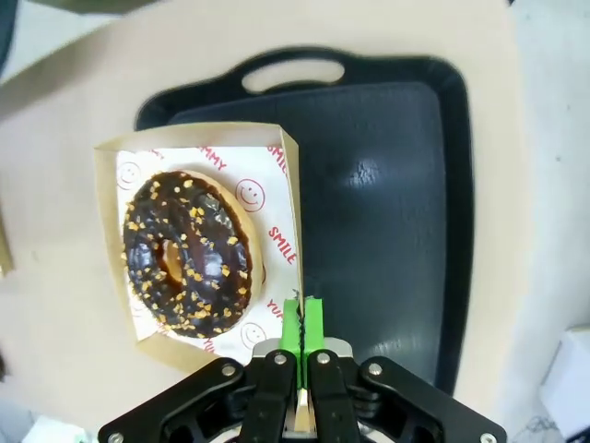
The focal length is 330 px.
Which would the camera see as farther away: the surface at (x=242, y=92) or the chocolate donut at pixel (x=189, y=252)?
The more distant is the surface at (x=242, y=92).
The cardboard box at pixel (x=185, y=136) or the surface at (x=479, y=401), farther from camera?
The surface at (x=479, y=401) lies farther out.
whether the surface at (x=144, y=24) is farther from the viewer than the surface at (x=560, y=269)
(Y/N)
N
Less than 480 millimeters between the lens and the surface at (x=39, y=39)? (Y/N)
Y
The surface at (x=154, y=194) is how far from the camera?
Around 153 millimeters.
what's the real distance the chocolate donut at pixel (x=189, y=252) to the surface at (x=144, y=24)
Around 258 millimeters.
how far away is the surface at (x=432, y=35) from the camera in this shot
The surface at (x=432, y=35) sits about 248 millimeters away.
